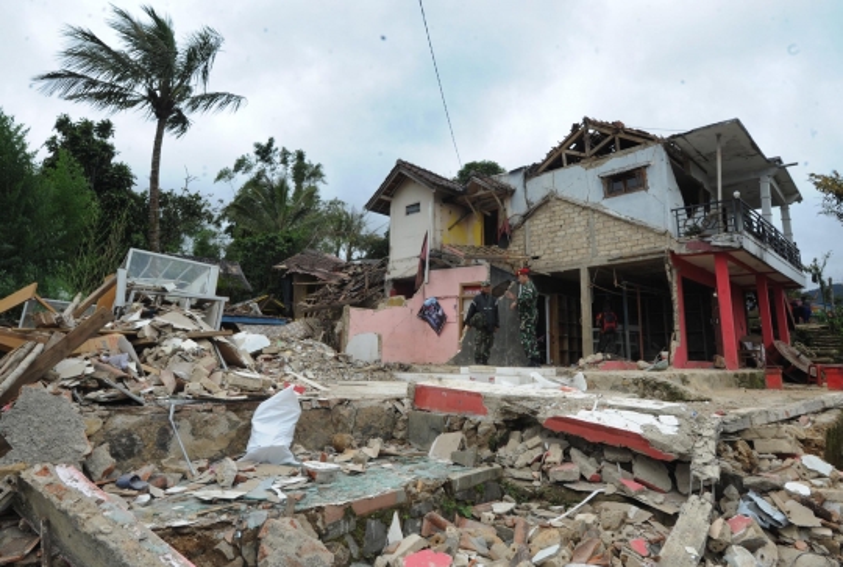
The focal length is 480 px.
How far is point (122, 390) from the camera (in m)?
3.75
